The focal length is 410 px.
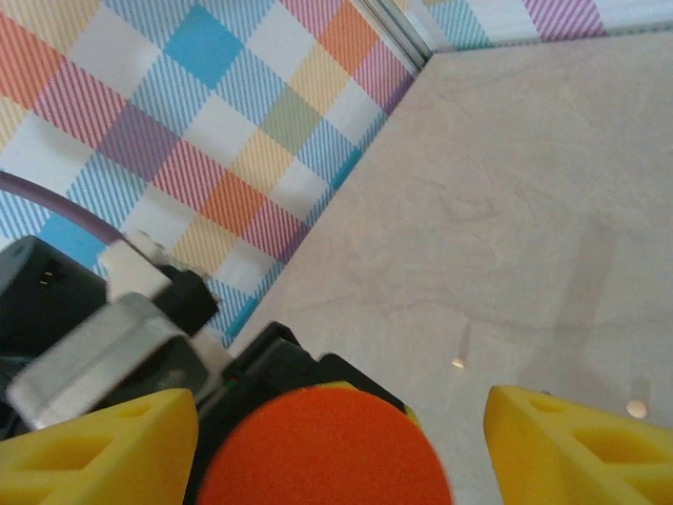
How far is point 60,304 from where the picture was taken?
0.176m

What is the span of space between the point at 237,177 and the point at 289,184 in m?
0.098

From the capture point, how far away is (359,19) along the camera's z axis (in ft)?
2.317

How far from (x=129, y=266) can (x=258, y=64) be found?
1.987 feet

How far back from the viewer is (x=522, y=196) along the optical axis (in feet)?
1.459

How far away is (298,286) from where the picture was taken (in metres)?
0.670

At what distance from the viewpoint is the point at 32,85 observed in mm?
541

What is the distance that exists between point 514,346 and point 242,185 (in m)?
0.510

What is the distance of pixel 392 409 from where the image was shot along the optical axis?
89mm

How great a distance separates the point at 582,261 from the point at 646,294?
0.187 feet

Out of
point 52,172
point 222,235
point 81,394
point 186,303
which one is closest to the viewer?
point 81,394

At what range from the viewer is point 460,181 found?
522mm

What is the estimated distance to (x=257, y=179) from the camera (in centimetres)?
72.3

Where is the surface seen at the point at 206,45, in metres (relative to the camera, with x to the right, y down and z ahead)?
(-0.188, -0.313, 0.617)

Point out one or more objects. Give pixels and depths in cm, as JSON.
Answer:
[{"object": "cap", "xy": [321, 447], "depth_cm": 8.4}]

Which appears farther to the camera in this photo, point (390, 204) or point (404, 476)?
point (390, 204)

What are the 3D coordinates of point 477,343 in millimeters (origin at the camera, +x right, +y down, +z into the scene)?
(141, 86, 398)

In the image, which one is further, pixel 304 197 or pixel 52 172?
pixel 304 197
